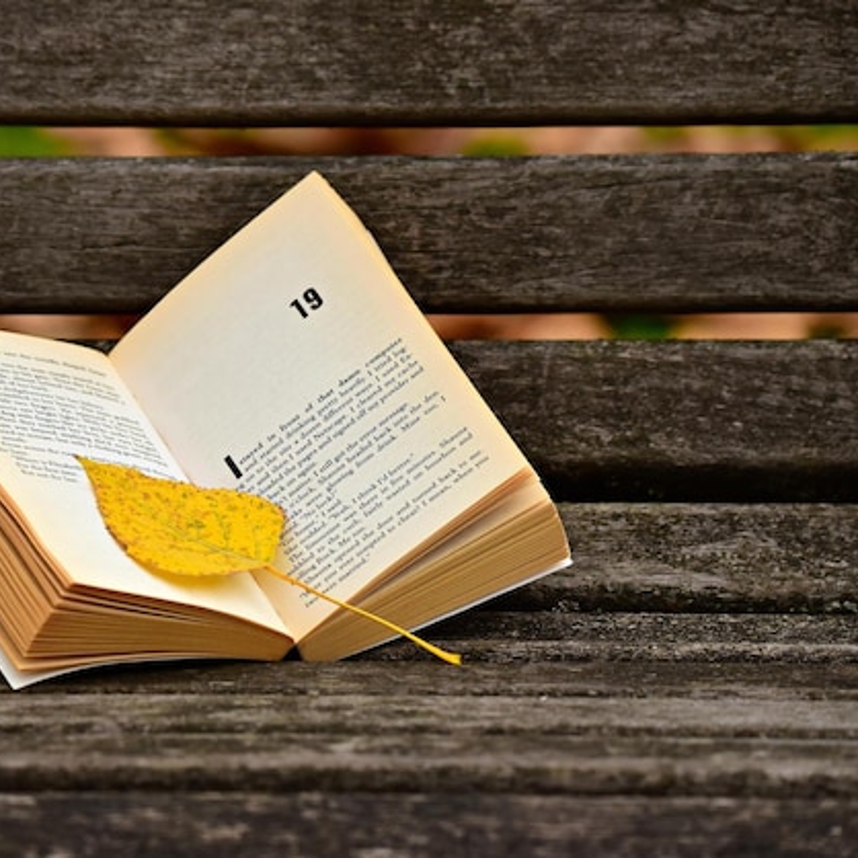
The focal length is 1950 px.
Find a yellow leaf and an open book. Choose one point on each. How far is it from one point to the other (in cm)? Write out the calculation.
Yellow leaf: pixel (204, 530), depth ≈ 73.7 cm
Open book: pixel (208, 415), depth ≈ 79.5 cm
Gap in the image plane ≈ 4.4 cm
Depth gap = 79.5 - 73.7 = 5.8 cm
Distance = sqrt(gap in the image plane^2 + depth gap^2) = sqrt(4.4^2 + 5.8^2) = 7.3 cm
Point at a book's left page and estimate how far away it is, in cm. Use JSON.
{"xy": [42, 446], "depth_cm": 72.7}
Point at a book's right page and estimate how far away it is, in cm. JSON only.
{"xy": [317, 397], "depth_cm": 78.1}
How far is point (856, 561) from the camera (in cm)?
84.2
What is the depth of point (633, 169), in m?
0.857
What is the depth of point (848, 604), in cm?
83.4
